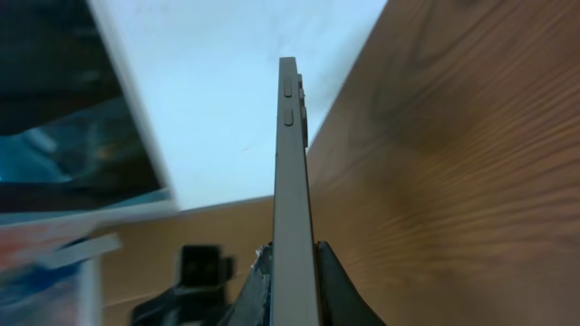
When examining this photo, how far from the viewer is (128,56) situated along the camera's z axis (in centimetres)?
38.8

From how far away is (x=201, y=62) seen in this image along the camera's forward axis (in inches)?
16.72

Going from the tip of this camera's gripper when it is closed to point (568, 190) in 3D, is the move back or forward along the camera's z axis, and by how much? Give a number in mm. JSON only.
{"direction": "forward", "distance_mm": 136}

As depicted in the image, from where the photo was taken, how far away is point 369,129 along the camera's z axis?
485mm

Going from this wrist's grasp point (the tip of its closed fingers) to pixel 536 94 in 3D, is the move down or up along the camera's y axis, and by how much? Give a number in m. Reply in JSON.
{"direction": "up", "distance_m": 0.091}

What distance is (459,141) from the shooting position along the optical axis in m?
0.320

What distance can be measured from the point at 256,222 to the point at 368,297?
487mm

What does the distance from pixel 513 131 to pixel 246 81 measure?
1.198ft

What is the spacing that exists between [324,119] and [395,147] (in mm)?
238

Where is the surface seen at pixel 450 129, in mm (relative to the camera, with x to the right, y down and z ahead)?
(184, -36, 329)

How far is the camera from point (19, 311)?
0.705 meters

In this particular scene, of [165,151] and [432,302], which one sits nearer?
[432,302]

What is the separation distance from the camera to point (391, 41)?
404mm

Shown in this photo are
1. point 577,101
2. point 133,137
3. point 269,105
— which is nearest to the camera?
point 577,101

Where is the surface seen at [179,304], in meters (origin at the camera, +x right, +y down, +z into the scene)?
(-0.092, 0.123, 0.251)

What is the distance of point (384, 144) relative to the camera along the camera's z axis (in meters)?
0.450

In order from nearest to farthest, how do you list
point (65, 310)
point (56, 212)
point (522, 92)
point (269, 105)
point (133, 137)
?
point (522, 92)
point (269, 105)
point (133, 137)
point (65, 310)
point (56, 212)

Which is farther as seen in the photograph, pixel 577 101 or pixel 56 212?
pixel 56 212

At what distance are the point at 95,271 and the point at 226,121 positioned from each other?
1.915 feet

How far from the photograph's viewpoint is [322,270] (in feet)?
0.255

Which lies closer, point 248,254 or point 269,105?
point 269,105

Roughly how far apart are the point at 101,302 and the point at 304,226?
2.970ft

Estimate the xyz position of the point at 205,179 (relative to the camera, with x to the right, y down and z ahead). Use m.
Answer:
(-0.220, 0.049, 0.789)

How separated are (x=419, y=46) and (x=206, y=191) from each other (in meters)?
0.679

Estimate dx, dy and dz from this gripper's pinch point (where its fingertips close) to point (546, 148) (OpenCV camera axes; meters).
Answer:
(0.215, -0.045, 0.147)

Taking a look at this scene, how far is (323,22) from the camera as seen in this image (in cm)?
41.3

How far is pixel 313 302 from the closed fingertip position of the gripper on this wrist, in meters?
0.031
